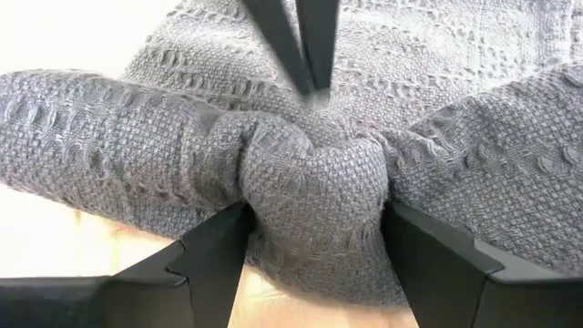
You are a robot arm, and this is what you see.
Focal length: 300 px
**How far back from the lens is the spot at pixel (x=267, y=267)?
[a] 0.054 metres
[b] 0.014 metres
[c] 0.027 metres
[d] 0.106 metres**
d

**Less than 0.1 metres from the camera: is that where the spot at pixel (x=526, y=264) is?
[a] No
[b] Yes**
b

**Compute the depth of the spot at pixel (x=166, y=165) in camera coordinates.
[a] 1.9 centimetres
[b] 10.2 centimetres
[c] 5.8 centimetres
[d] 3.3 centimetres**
b

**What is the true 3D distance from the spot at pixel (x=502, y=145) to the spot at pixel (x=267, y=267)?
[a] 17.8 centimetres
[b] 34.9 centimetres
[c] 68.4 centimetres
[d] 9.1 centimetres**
d

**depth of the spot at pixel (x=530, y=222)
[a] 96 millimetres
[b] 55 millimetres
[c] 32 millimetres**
a

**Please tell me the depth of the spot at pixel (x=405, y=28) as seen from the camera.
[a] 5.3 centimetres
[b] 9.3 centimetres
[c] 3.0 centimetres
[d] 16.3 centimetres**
d

